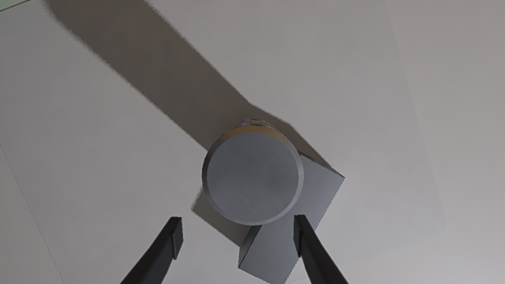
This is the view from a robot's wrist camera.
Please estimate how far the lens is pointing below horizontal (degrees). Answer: Approx. 83°.
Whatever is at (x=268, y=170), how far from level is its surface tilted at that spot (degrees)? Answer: Approx. 0°.
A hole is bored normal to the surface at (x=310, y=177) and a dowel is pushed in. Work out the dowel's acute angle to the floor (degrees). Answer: Approx. 90°.
